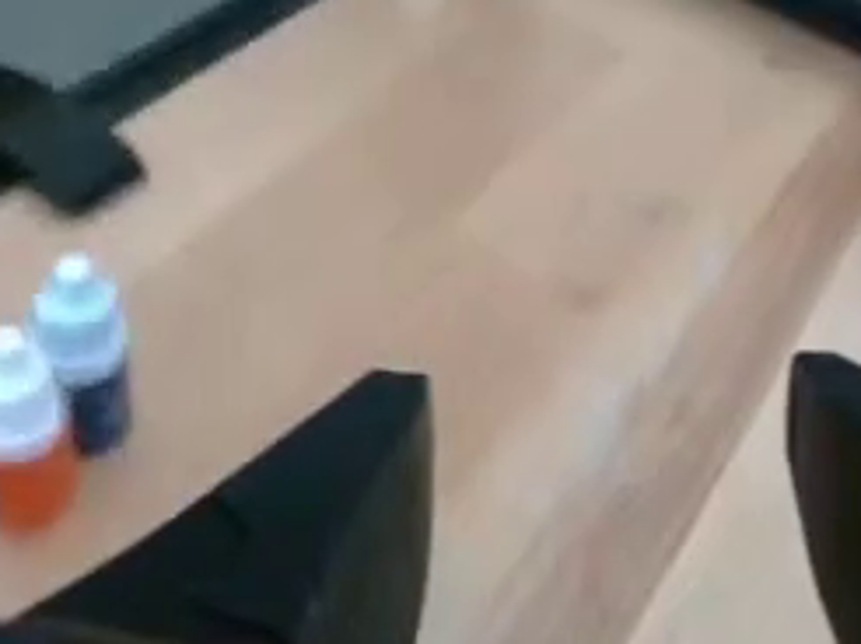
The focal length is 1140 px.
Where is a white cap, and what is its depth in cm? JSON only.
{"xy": [15, 404], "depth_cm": 19.9}
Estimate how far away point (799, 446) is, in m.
0.102
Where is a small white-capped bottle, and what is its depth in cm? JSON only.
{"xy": [75, 302], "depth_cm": 21.0}
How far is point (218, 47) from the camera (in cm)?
34.2
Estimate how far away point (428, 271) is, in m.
0.293
